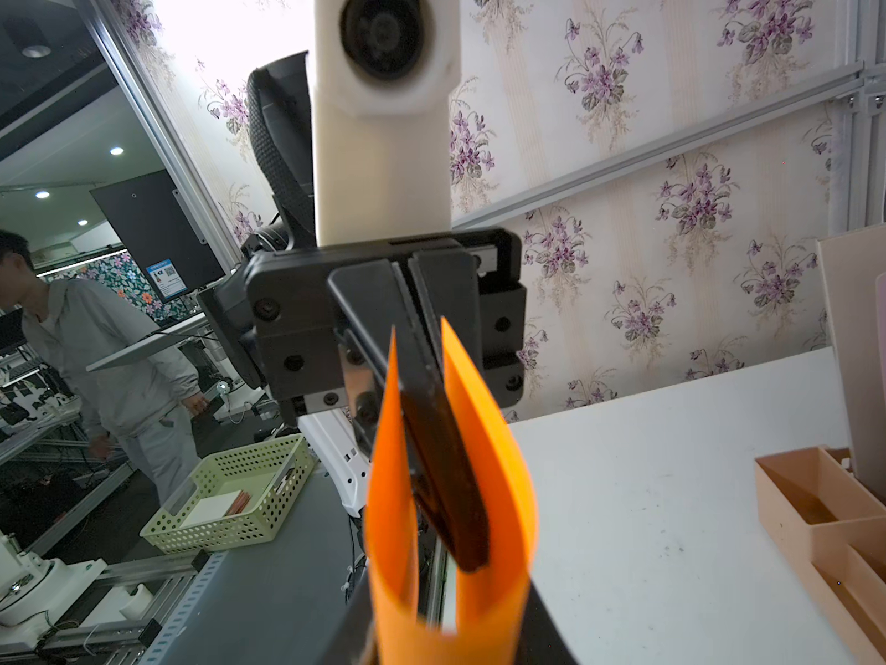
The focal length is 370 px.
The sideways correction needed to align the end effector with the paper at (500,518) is 1.2 cm right.
